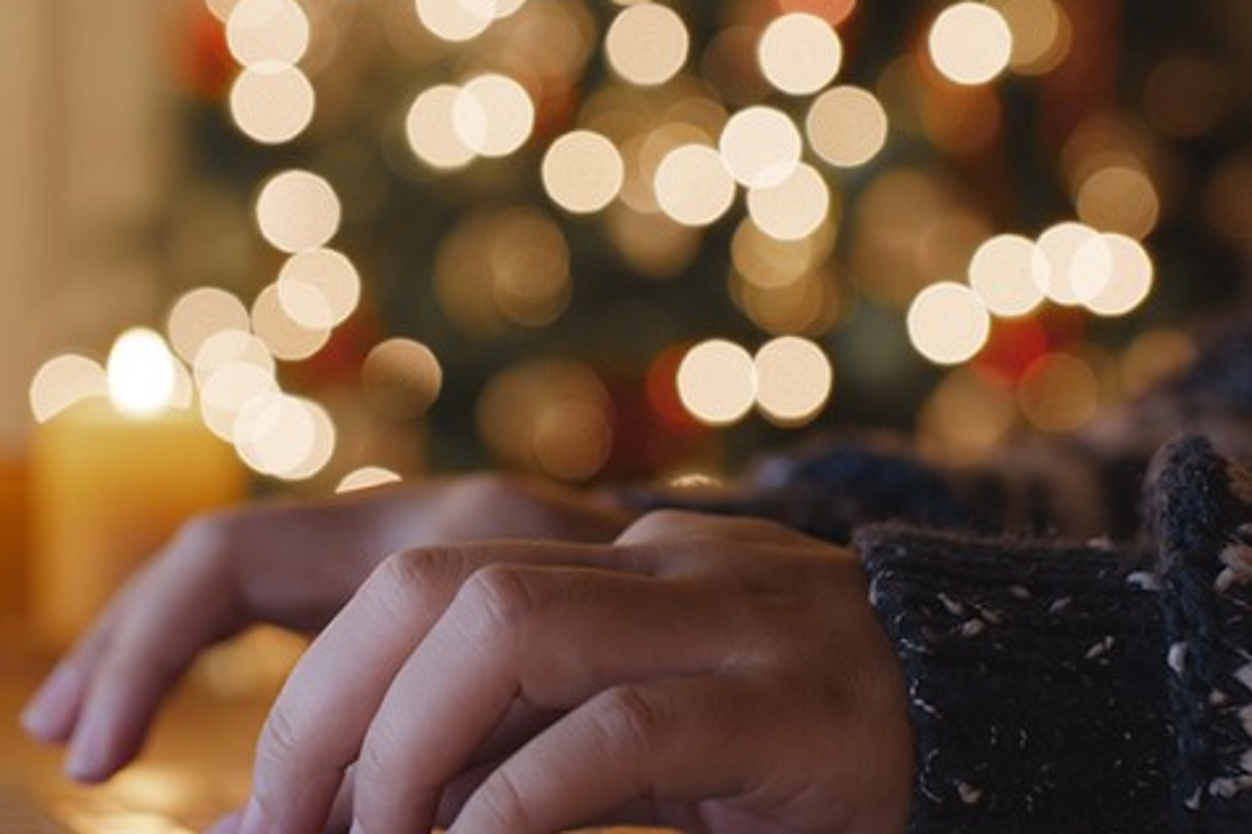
Tell me which of the spot at (764, 585) and the lit candle @ (117, 482) is more distant from the lens.
Answer:
The lit candle @ (117, 482)
Depth estimate for the spot at (627, 635), please.
Answer:
61.9 centimeters
Estimate the distance that separates the lit candle @ (117, 482) and the spot at (764, 585).
Answer:
49.3 centimeters
100 centimeters — is the spot at (722, 687) closer than that to the camera?
Answer:
Yes
